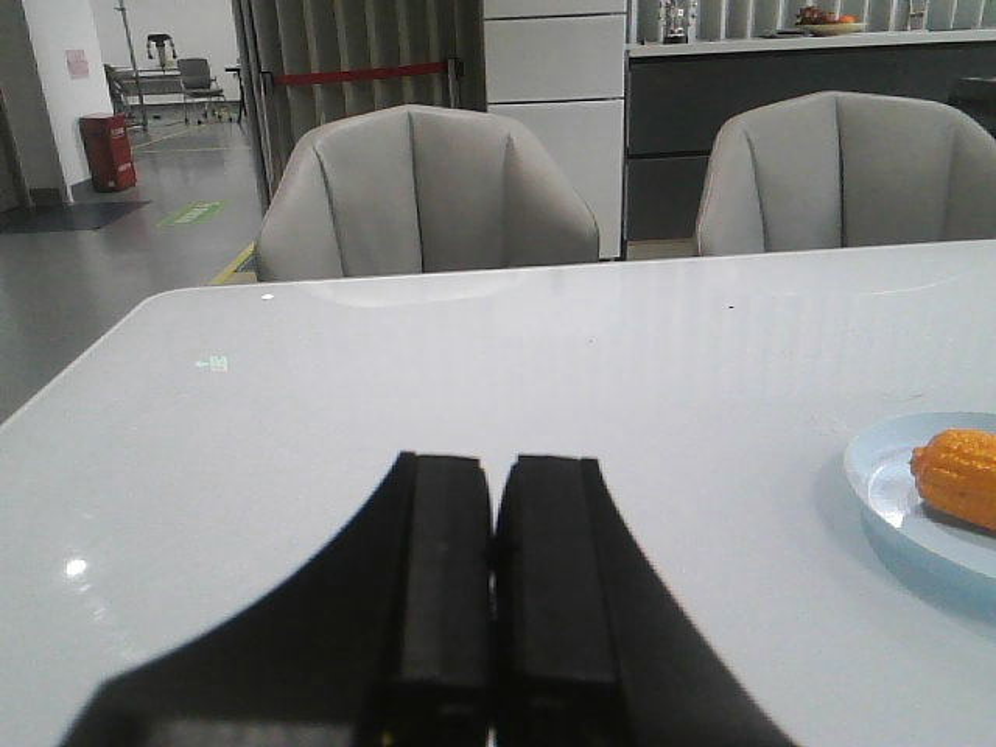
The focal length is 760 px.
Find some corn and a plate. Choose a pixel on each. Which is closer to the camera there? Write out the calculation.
Corn: pixel (962, 475), depth ≈ 40.6 cm
Plate: pixel (887, 484), depth ≈ 45.5 cm
Depths: 40.6 < 45.5
Closer: corn
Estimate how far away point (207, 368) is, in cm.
67.4
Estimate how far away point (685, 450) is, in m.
0.505
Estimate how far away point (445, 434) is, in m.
0.540
